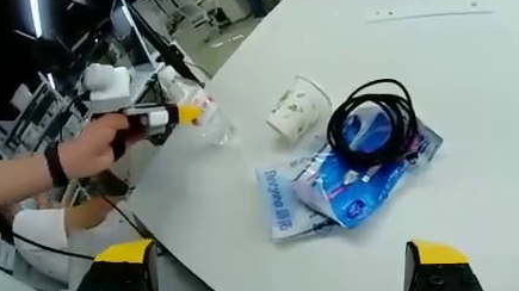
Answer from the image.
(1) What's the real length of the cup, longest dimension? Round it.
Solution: 0.09 meters.
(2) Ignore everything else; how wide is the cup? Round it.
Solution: 0.06 meters.
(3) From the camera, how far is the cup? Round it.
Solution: 0.34 meters.
